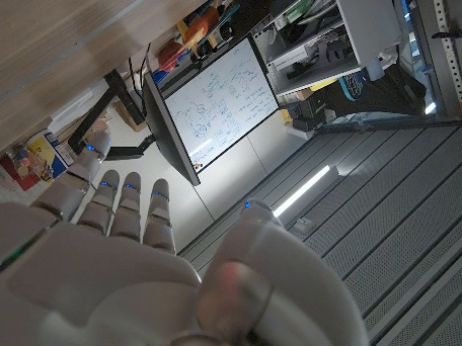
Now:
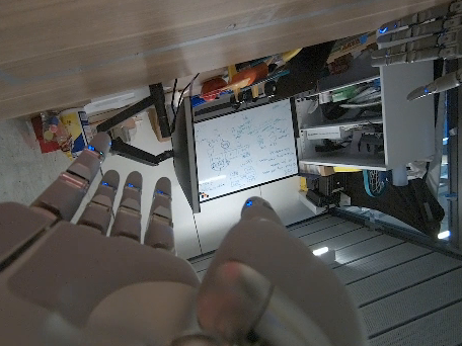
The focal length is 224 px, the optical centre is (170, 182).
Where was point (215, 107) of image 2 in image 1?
[179, 76]
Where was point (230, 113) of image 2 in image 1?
[195, 76]
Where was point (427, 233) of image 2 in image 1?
[414, 113]
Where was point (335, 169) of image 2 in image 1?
[313, 88]
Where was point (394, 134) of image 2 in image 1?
[358, 30]
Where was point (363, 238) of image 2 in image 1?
[357, 143]
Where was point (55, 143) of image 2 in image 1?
[33, 175]
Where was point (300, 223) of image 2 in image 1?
[295, 154]
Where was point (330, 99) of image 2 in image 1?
[286, 22]
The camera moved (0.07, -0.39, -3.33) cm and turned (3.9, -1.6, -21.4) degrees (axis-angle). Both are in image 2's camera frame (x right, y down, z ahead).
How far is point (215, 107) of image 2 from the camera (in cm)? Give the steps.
In image 1: (179, 76)
Lens distortion: small, but non-square pixels can throw off triangulation
Depth ≈ 219.1 cm
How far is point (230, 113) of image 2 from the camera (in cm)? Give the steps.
In image 1: (195, 76)
Lens distortion: small, but non-square pixels can throw off triangulation
Depth ≈ 220.0 cm
